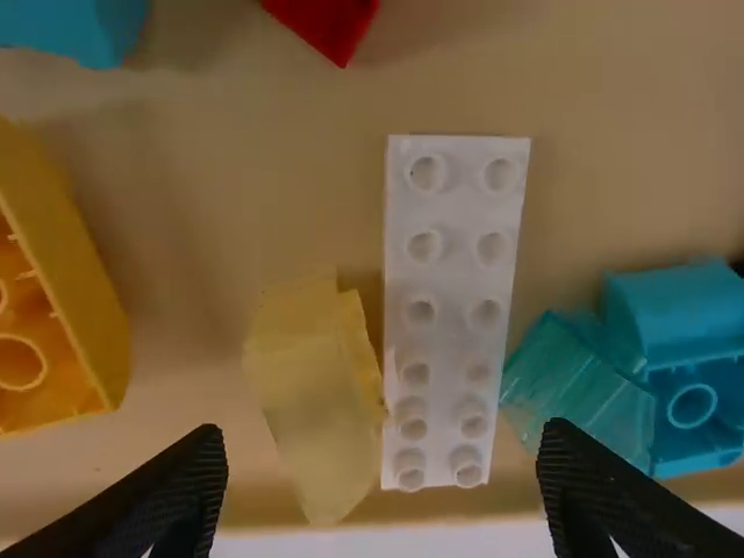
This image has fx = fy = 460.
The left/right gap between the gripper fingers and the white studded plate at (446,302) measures 16 mm right.
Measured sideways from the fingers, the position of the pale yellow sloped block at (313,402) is 14 mm left.
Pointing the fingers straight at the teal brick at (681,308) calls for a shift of 74 mm right and 18 mm up.
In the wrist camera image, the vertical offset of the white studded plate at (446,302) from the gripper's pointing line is 18 mm up.
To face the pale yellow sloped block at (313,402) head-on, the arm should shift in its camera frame up.
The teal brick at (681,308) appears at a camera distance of 112 mm.
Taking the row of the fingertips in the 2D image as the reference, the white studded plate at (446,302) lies above it.
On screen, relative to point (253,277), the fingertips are lower.
